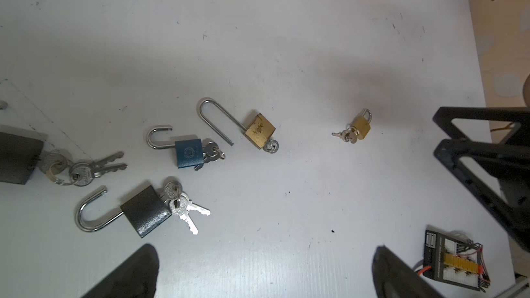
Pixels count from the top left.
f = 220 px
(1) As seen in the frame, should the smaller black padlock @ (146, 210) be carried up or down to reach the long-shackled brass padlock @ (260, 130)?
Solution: up
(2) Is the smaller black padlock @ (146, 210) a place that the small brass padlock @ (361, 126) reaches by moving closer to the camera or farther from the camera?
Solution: closer
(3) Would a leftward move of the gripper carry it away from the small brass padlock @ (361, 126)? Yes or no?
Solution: Yes.
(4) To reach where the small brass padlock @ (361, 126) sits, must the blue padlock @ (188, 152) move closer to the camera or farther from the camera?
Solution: farther
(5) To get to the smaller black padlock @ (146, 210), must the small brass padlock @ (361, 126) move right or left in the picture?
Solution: left
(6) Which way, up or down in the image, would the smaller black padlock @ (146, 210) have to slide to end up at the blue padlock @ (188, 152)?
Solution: up
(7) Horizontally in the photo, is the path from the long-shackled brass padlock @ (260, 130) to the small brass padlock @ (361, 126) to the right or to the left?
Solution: right
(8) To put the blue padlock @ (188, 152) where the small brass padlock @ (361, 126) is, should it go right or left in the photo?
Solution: right
